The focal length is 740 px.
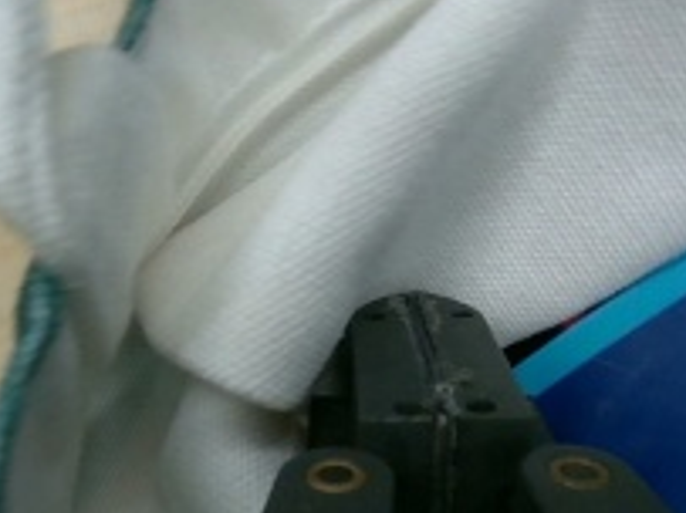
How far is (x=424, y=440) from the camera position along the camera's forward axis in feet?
0.26

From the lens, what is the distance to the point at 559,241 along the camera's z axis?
0.406ft

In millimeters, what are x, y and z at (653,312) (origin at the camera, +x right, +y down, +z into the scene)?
(51, 9, 120)

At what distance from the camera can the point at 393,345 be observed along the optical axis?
0.315ft

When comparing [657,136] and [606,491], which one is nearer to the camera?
[606,491]

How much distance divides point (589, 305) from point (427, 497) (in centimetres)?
5.9

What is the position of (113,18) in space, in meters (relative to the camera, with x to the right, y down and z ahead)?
(-0.064, -0.066, 0.209)

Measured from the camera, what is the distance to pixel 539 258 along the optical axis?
0.12m

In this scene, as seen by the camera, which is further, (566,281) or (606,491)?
(566,281)

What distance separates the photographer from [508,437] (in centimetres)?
7.8

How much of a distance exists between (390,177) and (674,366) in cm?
5.4

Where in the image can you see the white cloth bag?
(447, 119)

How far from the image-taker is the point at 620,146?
0.400 feet

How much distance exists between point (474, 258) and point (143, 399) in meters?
0.07

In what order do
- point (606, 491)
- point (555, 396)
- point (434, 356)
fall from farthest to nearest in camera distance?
1. point (555, 396)
2. point (434, 356)
3. point (606, 491)

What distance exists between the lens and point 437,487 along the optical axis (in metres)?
0.08

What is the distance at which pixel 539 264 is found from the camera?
12.5 centimetres
